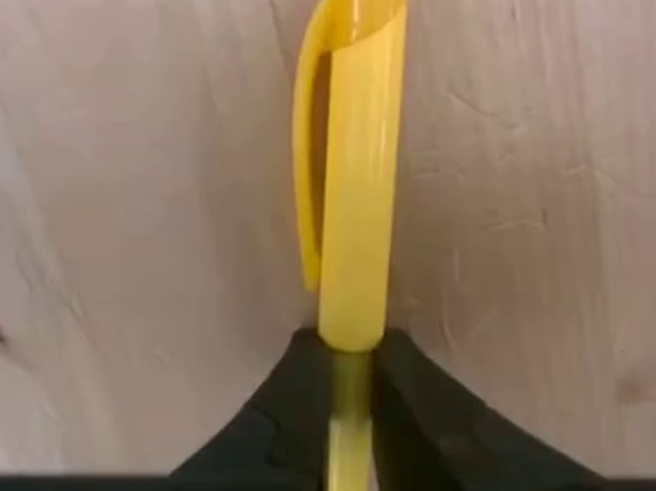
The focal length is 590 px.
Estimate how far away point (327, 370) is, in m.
0.09
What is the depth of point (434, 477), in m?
0.07
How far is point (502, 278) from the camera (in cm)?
9.8
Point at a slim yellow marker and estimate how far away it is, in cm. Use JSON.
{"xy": [355, 34], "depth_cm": 8.3}
